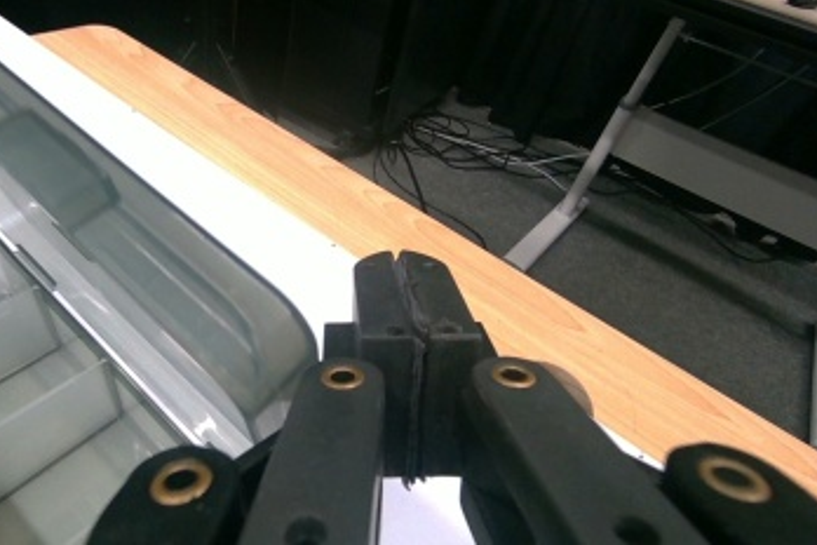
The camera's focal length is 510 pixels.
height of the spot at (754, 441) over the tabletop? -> Approx. 0.0 cm
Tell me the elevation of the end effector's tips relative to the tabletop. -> Approx. 13.4 cm
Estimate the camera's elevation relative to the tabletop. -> Approx. 20.7 cm
